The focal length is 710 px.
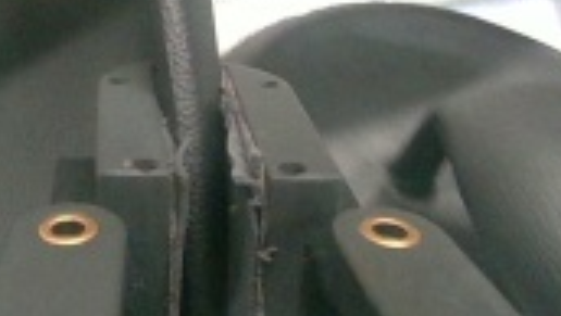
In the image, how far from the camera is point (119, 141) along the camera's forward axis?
89 mm

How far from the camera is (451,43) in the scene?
0.205 meters

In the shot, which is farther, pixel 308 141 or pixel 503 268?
pixel 503 268

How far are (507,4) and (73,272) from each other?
0.217 metres

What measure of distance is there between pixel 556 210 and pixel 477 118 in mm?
26

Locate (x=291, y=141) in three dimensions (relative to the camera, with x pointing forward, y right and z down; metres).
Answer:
(0.092, 0.001, -0.002)

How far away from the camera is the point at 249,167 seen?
3.53 inches

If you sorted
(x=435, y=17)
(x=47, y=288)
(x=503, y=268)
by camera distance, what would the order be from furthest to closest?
(x=435, y=17), (x=503, y=268), (x=47, y=288)

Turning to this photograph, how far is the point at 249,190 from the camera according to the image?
87 millimetres

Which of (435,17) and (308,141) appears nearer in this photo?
(308,141)

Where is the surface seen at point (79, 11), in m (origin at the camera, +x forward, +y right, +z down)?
(0.164, -0.048, -0.035)

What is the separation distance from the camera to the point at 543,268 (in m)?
0.132

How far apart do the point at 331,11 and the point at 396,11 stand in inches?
0.73

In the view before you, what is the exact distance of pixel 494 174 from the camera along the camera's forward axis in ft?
0.469

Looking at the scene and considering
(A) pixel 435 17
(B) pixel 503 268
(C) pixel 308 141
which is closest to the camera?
(C) pixel 308 141

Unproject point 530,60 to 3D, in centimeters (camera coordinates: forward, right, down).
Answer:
(20.4, 6.5, -2.6)

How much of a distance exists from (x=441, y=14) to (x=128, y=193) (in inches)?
5.89

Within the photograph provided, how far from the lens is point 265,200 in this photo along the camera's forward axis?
8.4 cm

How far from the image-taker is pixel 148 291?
0.084m

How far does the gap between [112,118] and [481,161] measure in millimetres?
80

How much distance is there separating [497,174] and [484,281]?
0.237ft

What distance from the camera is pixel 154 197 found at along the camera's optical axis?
0.272 feet
